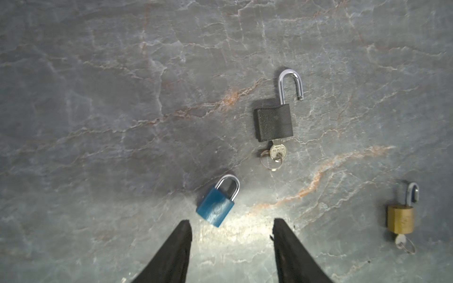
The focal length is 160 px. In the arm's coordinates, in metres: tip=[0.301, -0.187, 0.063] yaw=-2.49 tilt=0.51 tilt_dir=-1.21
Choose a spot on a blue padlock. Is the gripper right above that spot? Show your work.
Blue padlock: pixel (214, 207)
Going straight down, the gripper lands at: (220, 204)
Offset right in the picture ≈ -0.005 m
Offset up in the picture ≈ -0.003 m
Picture right, in the arm's axes = (cos(yaw), sin(yaw)) = (cos(-2.49), sin(-2.49)) = (-0.795, -0.606)
Picture up, in the arm's axes = (-sin(yaw), cos(yaw)) = (0.606, -0.795)
Move = offset right × picture right + offset up × picture up = -0.005 × (-0.795, -0.606) + (-0.003) × (0.606, -0.795) = (0.002, 0.005) m
Target = tip + move = (0.301, -0.187) + (0.002, 0.005) = (0.303, -0.182) m
Length of the move = √(0.002² + 0.005²) = 0.005 m
Lined up (within 0.02 m)? 0.005 < 0.02, so yes
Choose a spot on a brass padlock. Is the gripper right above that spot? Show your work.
Brass padlock: pixel (400, 212)
Going straight down, the gripper lands at: (220, 204)
Offset right in the picture ≈ 0.186 m
Offset up in the picture ≈ -0.020 m
Picture right, in the arm's axes = (cos(yaw), sin(yaw)) = (cos(-2.49), sin(-2.49)) = (-0.795, -0.606)
Picture up, in the arm's axes = (-sin(yaw), cos(yaw)) = (0.606, -0.795)
Move = offset right × picture right + offset up × picture up = 0.186 × (-0.795, -0.606) + (-0.020) × (0.606, -0.795) = (-0.160, -0.097) m
Target = tip + move = (0.301, -0.187) + (-0.160, -0.097) = (0.141, -0.284) m
Length of the move = √((-0.160)² + (-0.097)²) = 0.187 m
Lined up (within 0.02 m)? 0.187 ≥ 0.02, so no
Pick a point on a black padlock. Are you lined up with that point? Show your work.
Black padlock: pixel (274, 123)
Going straight down, the gripper lands at: (220, 204)
Offset right in the picture ≈ 0.047 m
Offset up in the picture ≈ 0.065 m
Picture right, in the arm's axes = (cos(yaw), sin(yaw)) = (cos(-2.49), sin(-2.49)) = (-0.795, -0.606)
Picture up, in the arm's axes = (-sin(yaw), cos(yaw)) = (0.606, -0.795)
Move = offset right × picture right + offset up × picture up = 0.047 × (-0.795, -0.606) + 0.065 × (0.606, -0.795) = (0.002, -0.080) m
Target = tip + move = (0.301, -0.187) + (0.002, -0.080) = (0.303, -0.267) m
Length of the move = √(0.002² + (-0.080)²) = 0.080 m
Lined up (within 0.02 m)? 0.080 ≥ 0.02, so no
